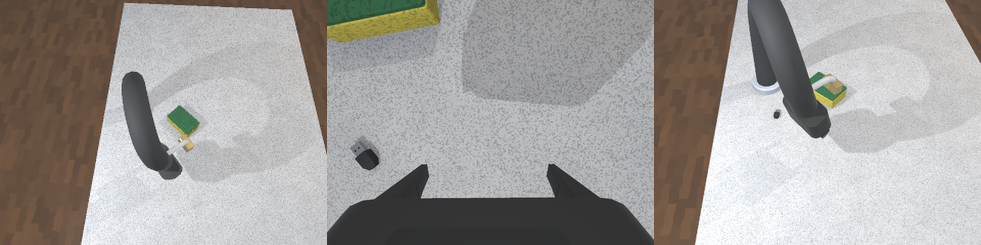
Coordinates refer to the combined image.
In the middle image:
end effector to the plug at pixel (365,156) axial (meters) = 0.06
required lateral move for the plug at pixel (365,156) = left
